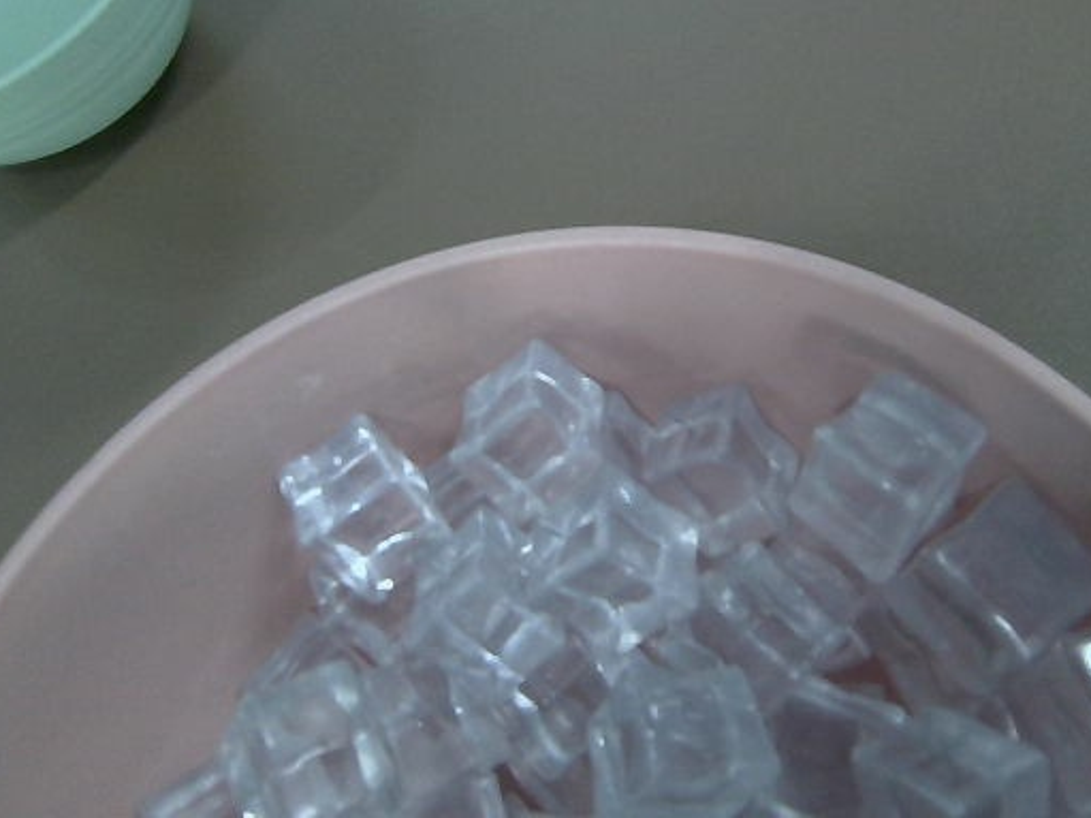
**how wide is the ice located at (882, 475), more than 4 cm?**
no

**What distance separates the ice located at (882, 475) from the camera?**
roughly 16 cm

